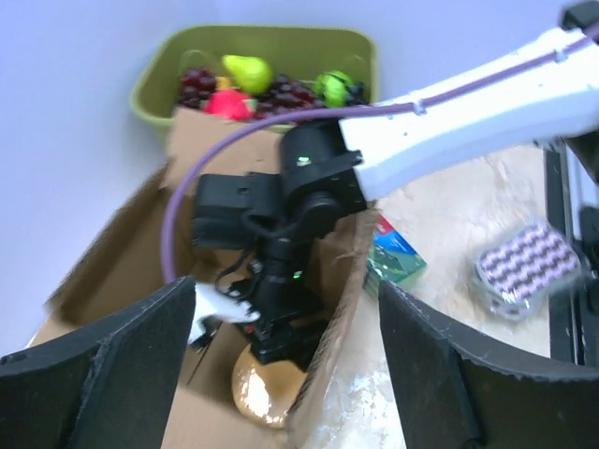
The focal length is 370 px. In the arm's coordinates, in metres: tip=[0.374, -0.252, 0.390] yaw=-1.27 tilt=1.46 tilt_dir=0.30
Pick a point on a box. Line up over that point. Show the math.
Box: pixel (117, 273)
Going straight down, the gripper lands at: (308, 389)
Offset right in the picture ≈ -0.212 m
Offset up in the picture ≈ 0.127 m
Picture right, in the arm's axes = (cos(yaw), sin(yaw)) = (cos(-1.27), sin(-1.27)) = (0.296, -0.955)
Picture up, in the arm's axes = (-sin(yaw), cos(yaw)) = (0.955, 0.296)
Move = offset right · picture right + offset up · picture up = -0.212 · (0.296, -0.955) + 0.127 · (0.955, 0.296) = (0.059, 0.240) m
Goal = tip + move = (0.374, -0.252) + (0.059, 0.240) = (0.433, -0.012) m
Distance to move = √(0.059² + 0.240²) = 0.247 m
Lined up already (within 0.02 m)? 0.247 ≥ 0.02, so no
